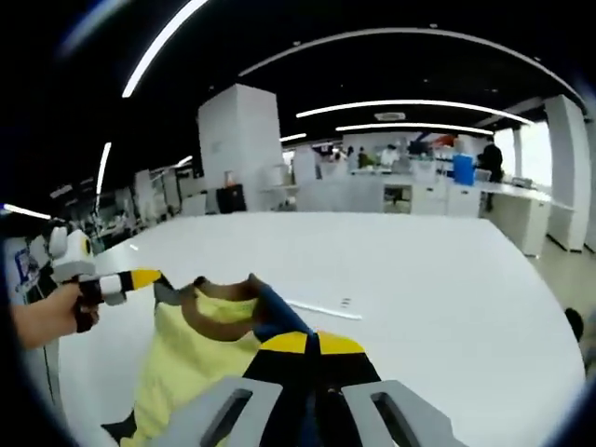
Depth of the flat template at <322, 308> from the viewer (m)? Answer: 0.315 m
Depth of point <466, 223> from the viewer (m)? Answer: 0.571 m
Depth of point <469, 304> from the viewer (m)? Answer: 0.236 m
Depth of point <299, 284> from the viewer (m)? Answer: 0.392 m
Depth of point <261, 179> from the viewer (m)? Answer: 2.854 m
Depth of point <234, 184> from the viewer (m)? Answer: 2.583 m
